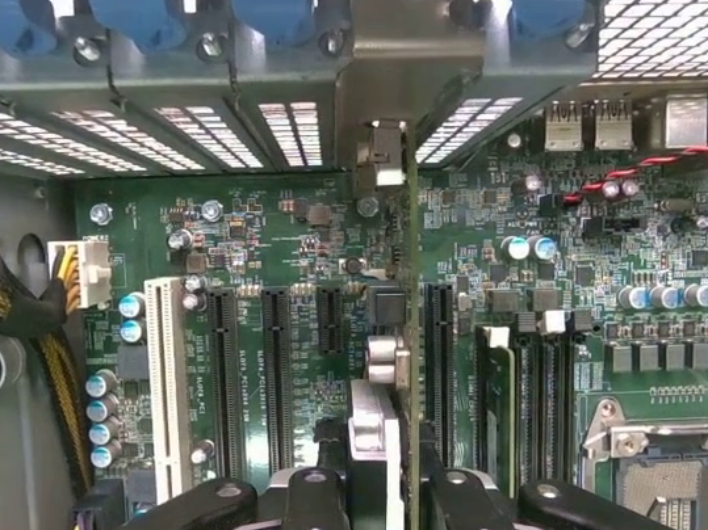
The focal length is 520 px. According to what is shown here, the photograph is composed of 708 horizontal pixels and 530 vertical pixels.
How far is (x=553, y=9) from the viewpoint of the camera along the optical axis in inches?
3.11

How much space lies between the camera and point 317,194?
0.196 meters

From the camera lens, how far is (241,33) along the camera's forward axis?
0.279 ft

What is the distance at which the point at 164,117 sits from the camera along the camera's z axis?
0.351 ft

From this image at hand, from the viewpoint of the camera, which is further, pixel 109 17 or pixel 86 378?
pixel 86 378

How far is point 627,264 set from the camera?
0.202 meters

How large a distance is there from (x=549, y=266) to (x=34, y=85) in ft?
0.575

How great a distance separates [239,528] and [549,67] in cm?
9.9

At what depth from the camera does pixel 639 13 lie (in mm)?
116

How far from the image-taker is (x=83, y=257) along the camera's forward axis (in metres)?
0.171

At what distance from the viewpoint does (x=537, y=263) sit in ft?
0.657

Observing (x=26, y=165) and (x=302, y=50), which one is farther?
(x=26, y=165)

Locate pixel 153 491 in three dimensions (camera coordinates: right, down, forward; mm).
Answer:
(-77, 87, 192)

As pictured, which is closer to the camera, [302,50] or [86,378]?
[302,50]

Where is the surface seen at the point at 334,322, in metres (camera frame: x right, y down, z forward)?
(-0.007, 0.021, 0.191)

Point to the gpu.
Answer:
[410, 354]

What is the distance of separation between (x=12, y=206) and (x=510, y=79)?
15.7 centimetres

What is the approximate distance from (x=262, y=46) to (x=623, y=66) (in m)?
0.116

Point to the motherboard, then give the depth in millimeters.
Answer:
(267, 222), 195 millimeters
